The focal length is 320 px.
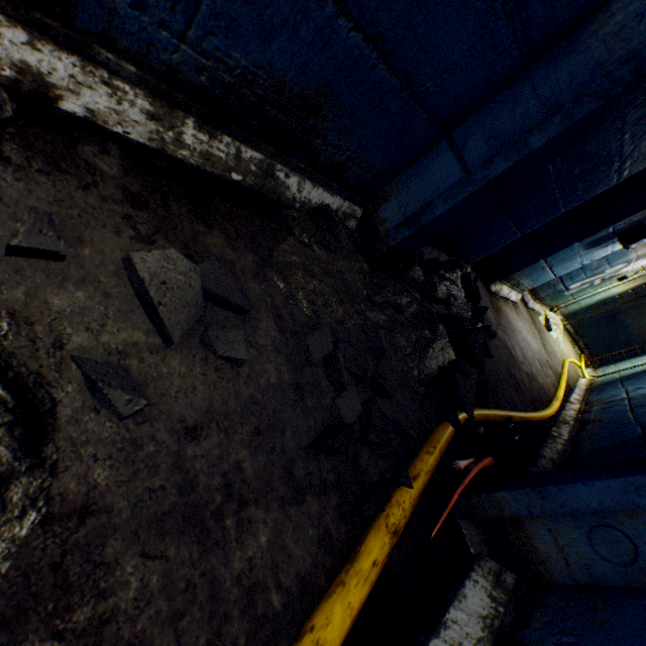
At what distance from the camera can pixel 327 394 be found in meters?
1.08

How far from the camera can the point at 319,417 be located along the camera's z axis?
101 cm

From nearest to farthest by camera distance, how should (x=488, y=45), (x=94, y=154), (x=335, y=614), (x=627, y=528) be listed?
(x=335, y=614) → (x=94, y=154) → (x=627, y=528) → (x=488, y=45)

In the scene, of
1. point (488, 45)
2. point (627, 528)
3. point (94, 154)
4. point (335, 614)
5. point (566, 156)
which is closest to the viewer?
point (335, 614)

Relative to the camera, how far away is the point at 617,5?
1.05m

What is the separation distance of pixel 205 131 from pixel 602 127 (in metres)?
1.39

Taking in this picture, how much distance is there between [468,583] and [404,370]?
79cm

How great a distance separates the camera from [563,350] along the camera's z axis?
712cm

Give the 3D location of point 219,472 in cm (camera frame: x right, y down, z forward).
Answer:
(-23, 33, 72)

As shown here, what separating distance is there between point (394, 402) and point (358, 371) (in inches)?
11.4

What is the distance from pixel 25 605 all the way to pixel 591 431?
370cm

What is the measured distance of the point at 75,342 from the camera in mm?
629

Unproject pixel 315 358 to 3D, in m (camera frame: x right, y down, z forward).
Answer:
(-0.02, 0.12, 1.05)

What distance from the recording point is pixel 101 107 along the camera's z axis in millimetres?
835

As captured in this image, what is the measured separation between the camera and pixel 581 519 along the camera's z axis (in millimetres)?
1060

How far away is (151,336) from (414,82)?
1177mm

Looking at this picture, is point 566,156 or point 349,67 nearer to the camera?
point 349,67

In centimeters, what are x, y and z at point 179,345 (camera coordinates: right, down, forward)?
(-35, 5, 78)

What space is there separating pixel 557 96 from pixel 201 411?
155 centimetres

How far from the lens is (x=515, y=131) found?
123 cm

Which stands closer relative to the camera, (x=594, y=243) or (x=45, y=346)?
(x=45, y=346)

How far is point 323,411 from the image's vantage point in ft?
3.38

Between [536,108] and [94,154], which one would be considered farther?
[536,108]
